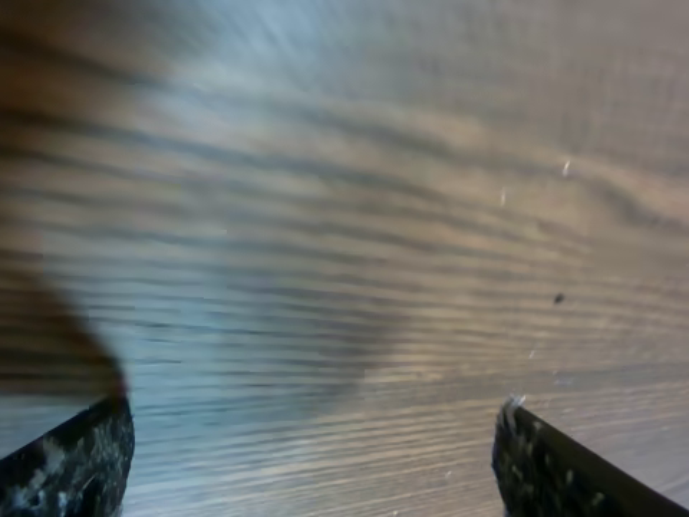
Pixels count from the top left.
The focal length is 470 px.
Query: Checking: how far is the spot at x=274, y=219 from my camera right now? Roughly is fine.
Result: 4in or so.
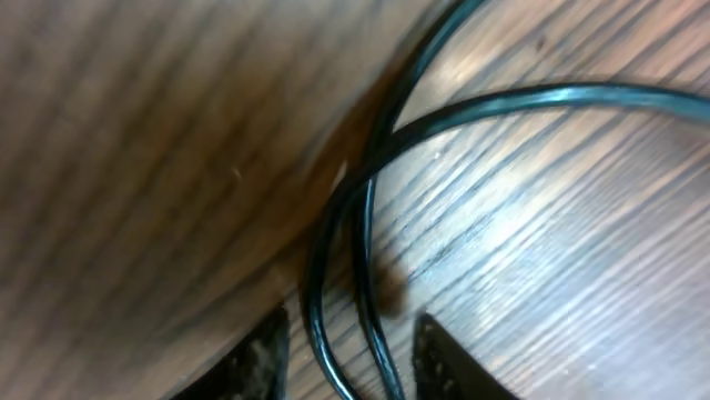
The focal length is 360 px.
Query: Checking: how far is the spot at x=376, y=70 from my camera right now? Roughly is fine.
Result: 3in or so.
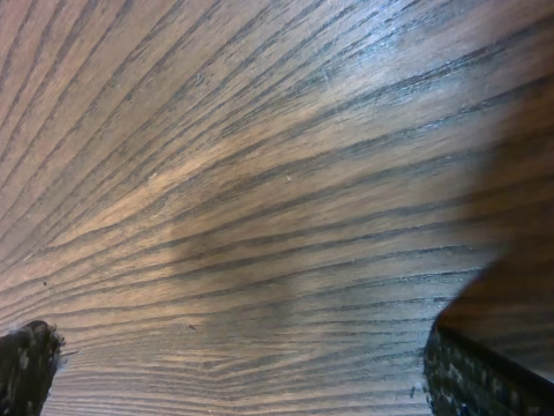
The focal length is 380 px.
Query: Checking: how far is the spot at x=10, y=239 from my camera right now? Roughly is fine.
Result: 7in or so.
